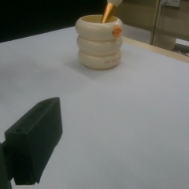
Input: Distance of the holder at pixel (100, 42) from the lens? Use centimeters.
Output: 35.1 cm
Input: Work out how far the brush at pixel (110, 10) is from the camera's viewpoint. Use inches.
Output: 14.4 in
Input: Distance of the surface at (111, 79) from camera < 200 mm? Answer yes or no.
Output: No
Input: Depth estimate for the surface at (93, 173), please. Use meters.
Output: 0.195 m
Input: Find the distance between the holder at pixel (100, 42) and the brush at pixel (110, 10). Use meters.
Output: 0.078 m
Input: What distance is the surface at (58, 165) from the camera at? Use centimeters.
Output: 20.5 cm
